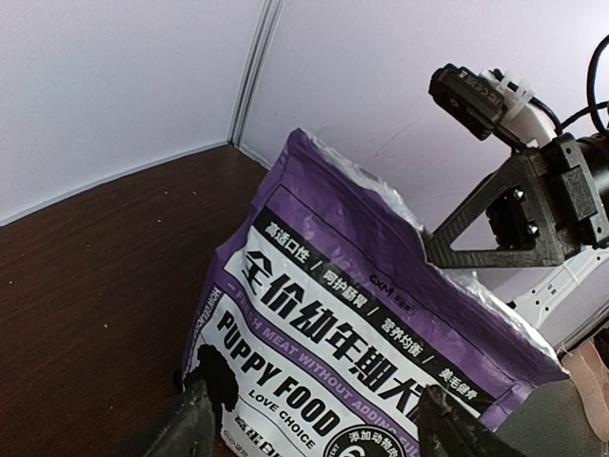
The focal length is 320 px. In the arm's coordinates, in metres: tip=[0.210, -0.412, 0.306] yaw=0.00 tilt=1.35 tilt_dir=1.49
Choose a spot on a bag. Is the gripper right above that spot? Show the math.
Bag: at (326, 313)
Where the gripper would land: below the picture
Error right in the picture ≈ 0.029 m
Error up in the picture ≈ 0.096 m
Picture right, in the arm's axes = (cos(yaw), sin(yaw)) = (cos(0.00), sin(0.00)) = (1.000, 0.000)
Picture up, in the arm's axes = (-sin(yaw), cos(yaw)) = (0.000, 1.000)
Move = error right * picture right + error up * picture up = 0.029 * (1.000, 0.000) + 0.096 * (0.000, 1.000) = (0.029, 0.096) m
New position = tip + move = (0.210, -0.412) + (0.029, 0.096) = (0.239, -0.316) m
Distance to move = sqrt(0.029^2 + 0.096^2) = 0.100 m
Lined up (within 0.02 m)? 0.100 >= 0.02, so no
